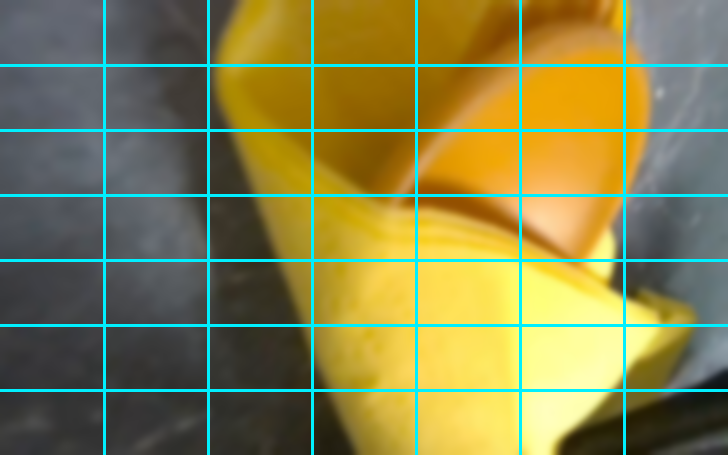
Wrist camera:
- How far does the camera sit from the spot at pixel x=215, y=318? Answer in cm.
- 6.1 centimeters
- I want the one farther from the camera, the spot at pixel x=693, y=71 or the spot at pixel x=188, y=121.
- The spot at pixel x=693, y=71
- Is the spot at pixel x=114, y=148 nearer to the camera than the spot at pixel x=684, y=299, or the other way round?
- The spot at pixel x=114, y=148
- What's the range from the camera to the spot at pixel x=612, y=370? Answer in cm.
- 10.0 centimeters
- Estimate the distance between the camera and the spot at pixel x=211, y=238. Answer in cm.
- 5.7 centimeters
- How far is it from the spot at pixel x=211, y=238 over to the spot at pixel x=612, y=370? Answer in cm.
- 8.0 centimeters
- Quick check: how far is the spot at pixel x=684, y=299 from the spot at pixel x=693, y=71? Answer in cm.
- 6.7 centimeters
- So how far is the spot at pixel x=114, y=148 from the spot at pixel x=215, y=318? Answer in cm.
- 1.9 centimeters
